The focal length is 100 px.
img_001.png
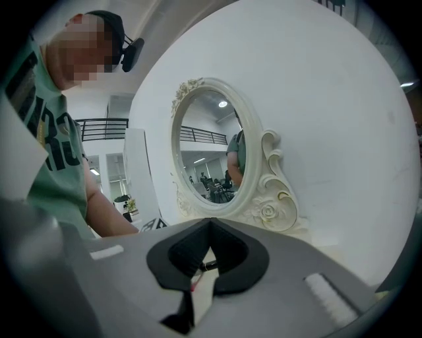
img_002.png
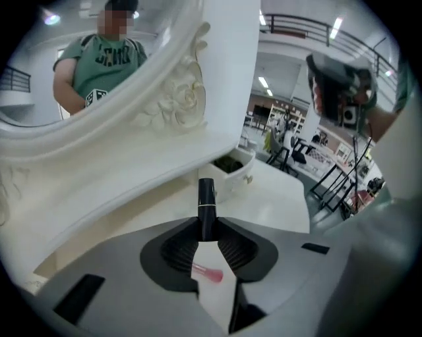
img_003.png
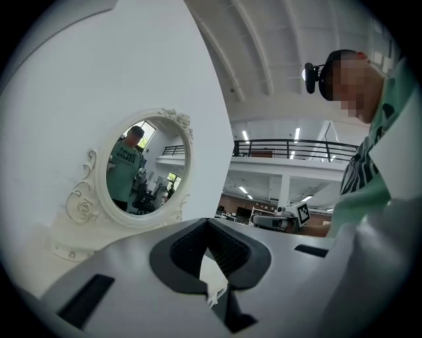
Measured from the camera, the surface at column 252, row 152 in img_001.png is twenty-eight centimetres away.
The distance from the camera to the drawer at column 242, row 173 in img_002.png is twenty-one centimetres.
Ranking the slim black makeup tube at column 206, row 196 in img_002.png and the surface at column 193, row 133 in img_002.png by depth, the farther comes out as the surface at column 193, row 133 in img_002.png.
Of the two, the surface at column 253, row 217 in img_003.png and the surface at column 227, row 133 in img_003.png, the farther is the surface at column 227, row 133 in img_003.png.
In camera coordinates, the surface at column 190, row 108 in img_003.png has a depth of sixty-five centimetres.
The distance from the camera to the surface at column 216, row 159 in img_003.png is one hundred two centimetres.
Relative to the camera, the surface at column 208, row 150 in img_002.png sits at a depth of twenty-two centimetres.
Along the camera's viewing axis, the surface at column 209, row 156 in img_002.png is twenty centimetres out.
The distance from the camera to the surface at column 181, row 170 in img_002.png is sixteen centimetres.
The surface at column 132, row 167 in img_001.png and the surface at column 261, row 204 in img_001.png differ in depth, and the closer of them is the surface at column 261, row 204 in img_001.png.
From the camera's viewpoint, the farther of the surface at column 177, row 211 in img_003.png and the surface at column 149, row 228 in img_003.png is the surface at column 177, row 211 in img_003.png.
